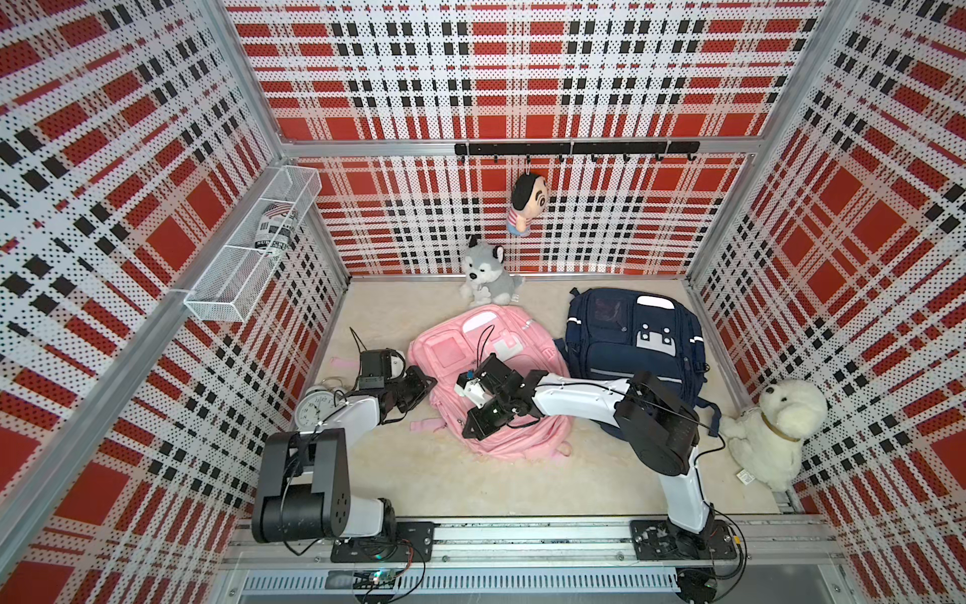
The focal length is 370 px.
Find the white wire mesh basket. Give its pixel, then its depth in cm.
(228, 288), 70.0 cm
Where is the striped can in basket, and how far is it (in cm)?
(274, 230), 75.0 cm
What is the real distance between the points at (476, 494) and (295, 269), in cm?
75.0
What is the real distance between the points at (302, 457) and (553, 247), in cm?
94.7
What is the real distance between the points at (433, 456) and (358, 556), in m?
0.23
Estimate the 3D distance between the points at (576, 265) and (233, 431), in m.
1.05
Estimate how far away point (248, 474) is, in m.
0.81
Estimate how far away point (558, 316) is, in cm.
113.9
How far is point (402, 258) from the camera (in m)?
1.24
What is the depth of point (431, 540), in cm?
74.7
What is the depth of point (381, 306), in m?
1.17
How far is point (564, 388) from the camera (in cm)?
62.0
